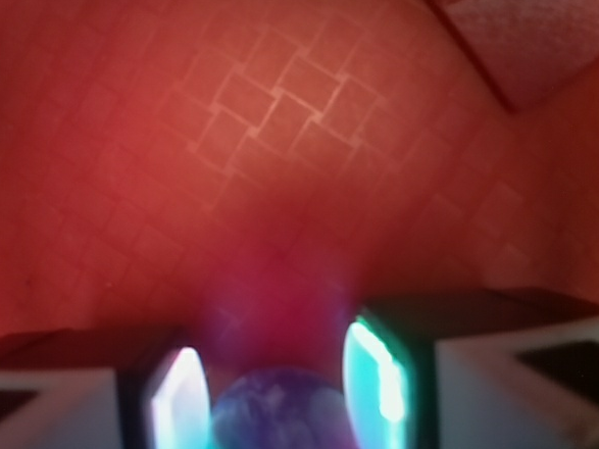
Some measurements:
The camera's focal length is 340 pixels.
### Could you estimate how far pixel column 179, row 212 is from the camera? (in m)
Maybe 0.059 m.

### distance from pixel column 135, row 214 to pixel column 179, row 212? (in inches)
0.3 in

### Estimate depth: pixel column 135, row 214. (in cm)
Around 5.9 cm.

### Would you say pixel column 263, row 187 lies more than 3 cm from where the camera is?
yes

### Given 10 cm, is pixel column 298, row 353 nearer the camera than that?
yes

